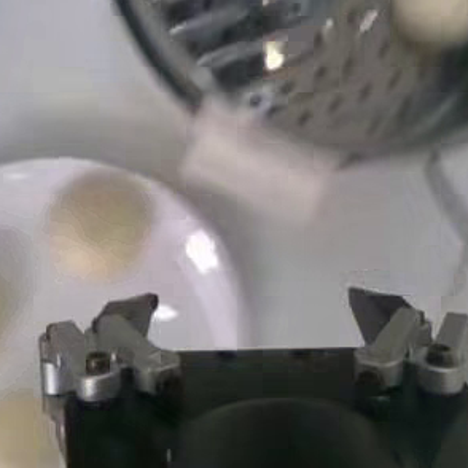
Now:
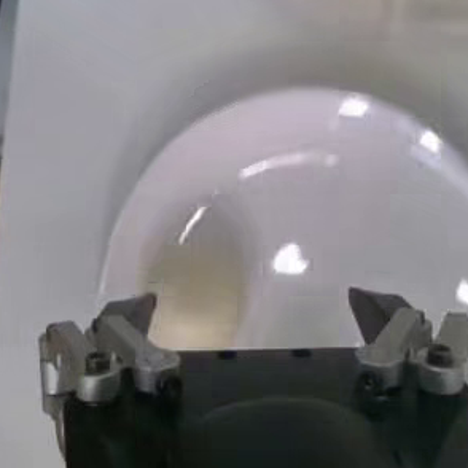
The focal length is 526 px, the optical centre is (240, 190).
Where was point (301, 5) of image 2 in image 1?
[154, 89]
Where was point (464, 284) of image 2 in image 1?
hidden
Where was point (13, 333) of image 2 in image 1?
out of view
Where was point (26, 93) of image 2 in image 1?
out of view
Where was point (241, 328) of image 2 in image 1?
out of view
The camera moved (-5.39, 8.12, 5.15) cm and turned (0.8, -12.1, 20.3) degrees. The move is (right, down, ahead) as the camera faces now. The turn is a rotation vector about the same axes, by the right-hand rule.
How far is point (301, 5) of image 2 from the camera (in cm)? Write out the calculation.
In image 1: (154, 89)
Lens distortion: small
Corrected for the turn = (154, 89) rotated by (-0.8, 12.1, -20.3) degrees = (236, 114)
Parallax in y = 114 - 5 = 109 px
Pixels from centre = 114 - 190 = -76 px
Depth = (focal length × move down - pixels from centre × move ahead) / parallax = (526 × 8.12 - (-76) × 5.15) / 109 = (4271.12 - (-391.4)) / 109 = 4662.52 / 109 = 42.8 cm
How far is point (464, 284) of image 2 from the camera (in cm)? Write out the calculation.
In image 1: hidden, so can't triangulate
Depth by eye ≈ 41.2 cm
